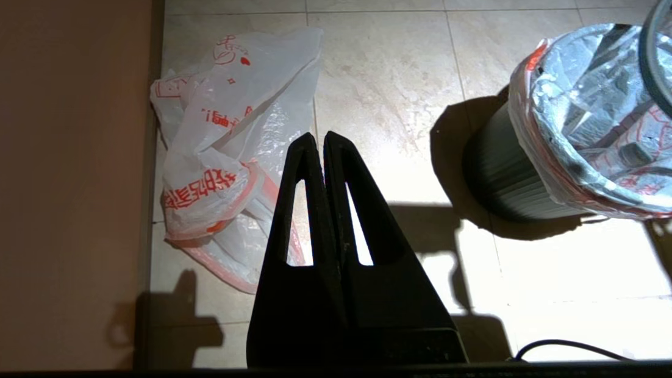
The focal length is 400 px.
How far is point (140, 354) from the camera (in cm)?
64.9
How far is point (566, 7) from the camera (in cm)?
100.5
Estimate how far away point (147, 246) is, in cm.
70.9
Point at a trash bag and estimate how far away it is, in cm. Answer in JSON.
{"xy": [594, 131], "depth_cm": 62.1}
